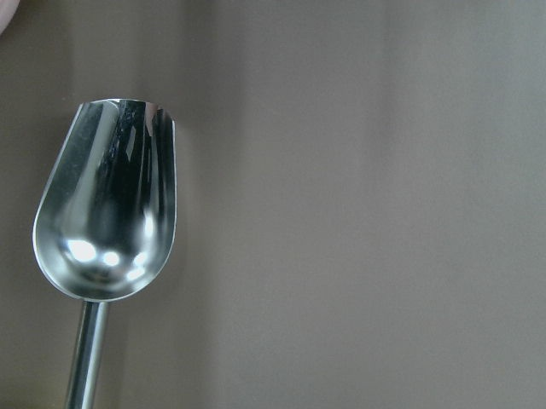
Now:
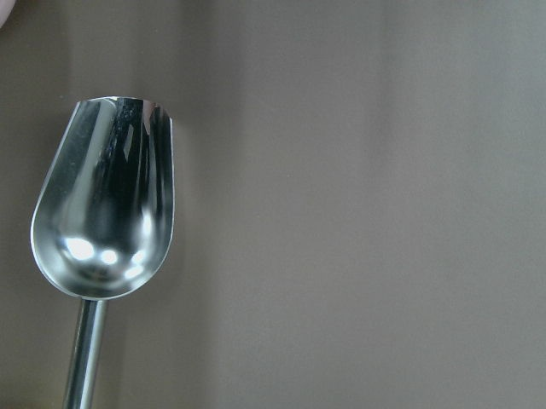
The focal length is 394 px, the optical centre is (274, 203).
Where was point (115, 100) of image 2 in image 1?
[118, 102]
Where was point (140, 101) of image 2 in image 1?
[142, 103]
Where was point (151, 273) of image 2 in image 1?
[153, 274]
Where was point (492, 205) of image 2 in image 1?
[493, 208]
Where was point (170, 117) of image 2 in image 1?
[172, 119]
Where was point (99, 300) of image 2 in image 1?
[101, 302]
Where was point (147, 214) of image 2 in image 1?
[149, 216]
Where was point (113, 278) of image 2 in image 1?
[115, 279]
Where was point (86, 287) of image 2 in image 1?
[88, 289]
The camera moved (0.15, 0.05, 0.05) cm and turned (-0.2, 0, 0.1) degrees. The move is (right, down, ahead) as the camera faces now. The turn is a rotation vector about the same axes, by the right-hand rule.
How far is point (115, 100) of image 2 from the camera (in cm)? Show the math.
Match in image 1: (118, 102)
Lens distortion: small
Without the rotation = (118, 102) rotated by (0.2, 0, -0.1) degrees = (118, 101)
Parallax in x = 118 − 115 = 3 px, too small to triangulate
Estimated depth ≈ 29.0 cm
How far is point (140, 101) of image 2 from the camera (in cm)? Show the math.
Match in image 1: (142, 103)
Lens distortion: small
Without the rotation = (142, 103) rotated by (0.2, 0, -0.1) degrees = (142, 102)
Parallax in x = 142 − 140 = 2 px, too small to triangulate
Estimated depth ≈ 29.3 cm
